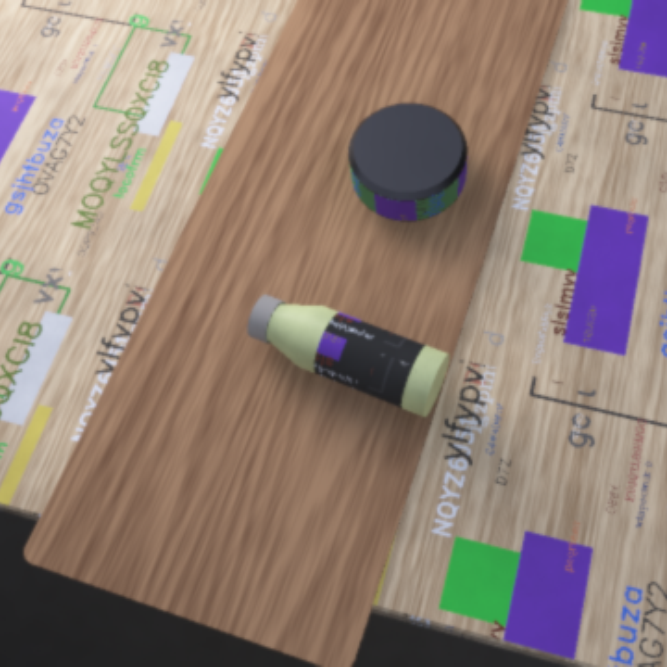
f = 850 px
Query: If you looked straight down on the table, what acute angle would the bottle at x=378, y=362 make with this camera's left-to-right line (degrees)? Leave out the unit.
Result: 26
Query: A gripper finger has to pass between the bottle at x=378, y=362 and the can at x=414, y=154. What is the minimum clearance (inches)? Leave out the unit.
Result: 3.6
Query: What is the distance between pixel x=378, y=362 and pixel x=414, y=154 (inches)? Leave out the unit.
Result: 6.4
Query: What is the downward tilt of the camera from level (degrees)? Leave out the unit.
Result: 64
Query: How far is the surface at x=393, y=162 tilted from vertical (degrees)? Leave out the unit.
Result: 90
